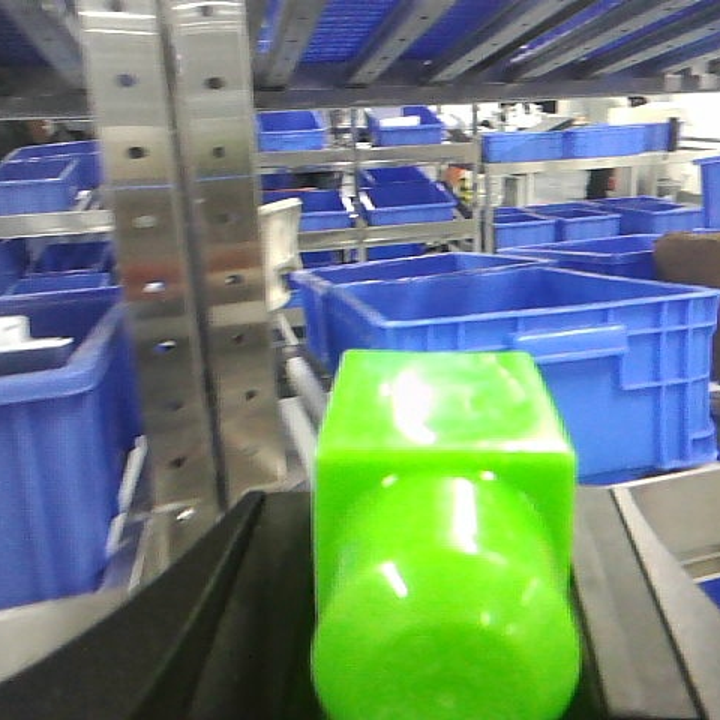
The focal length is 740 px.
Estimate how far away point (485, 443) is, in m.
0.08
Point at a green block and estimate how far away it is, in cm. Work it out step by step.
Location: (441, 450)
Endpoints: (312, 534), (572, 534)
Size in the image = 572 − 312 = 260 px
Physical size ≈ 3.0 cm
Depth = focal length × physical size / size in the image = 740 × 3.0 / 260 = 8.5 cm
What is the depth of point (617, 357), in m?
0.64
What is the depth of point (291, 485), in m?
0.69
